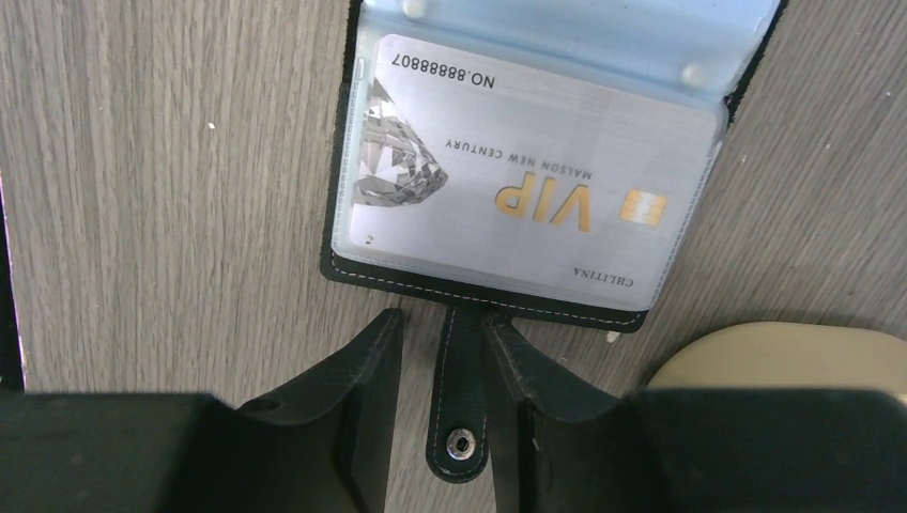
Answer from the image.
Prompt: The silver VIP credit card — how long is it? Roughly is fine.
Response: It's 0.09 meters long.

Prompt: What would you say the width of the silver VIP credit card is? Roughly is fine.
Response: Probably around 0.06 meters.

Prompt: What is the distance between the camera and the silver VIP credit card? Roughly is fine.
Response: Roughly 0.12 meters from the viewpoint.

